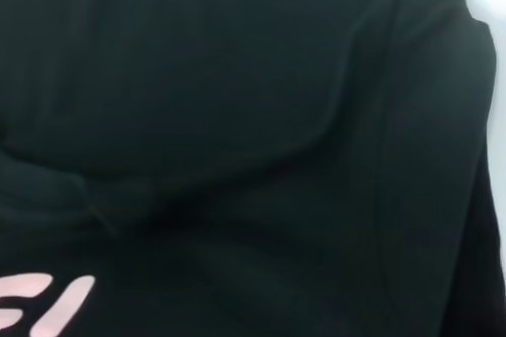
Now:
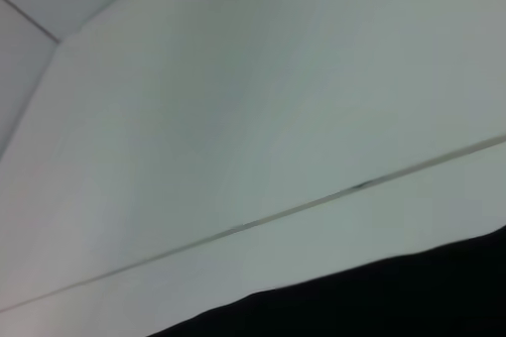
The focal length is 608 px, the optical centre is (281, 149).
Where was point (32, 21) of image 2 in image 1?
out of view
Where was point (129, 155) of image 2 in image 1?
out of view
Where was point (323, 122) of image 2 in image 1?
out of view
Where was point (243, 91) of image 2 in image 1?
out of view
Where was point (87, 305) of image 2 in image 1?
out of view
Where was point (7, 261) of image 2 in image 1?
out of view
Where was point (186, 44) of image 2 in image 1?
out of view
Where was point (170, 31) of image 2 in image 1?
out of view
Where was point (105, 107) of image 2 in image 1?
out of view
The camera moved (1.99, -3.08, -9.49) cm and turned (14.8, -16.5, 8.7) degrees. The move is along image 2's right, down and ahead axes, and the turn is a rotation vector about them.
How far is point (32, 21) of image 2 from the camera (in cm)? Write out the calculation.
Same point in image 1: out of view, so can't triangulate
Estimated depth: about 117.3 cm
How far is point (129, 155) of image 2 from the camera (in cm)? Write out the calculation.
Same point in image 1: out of view, so can't triangulate
Estimated depth: about 71.2 cm
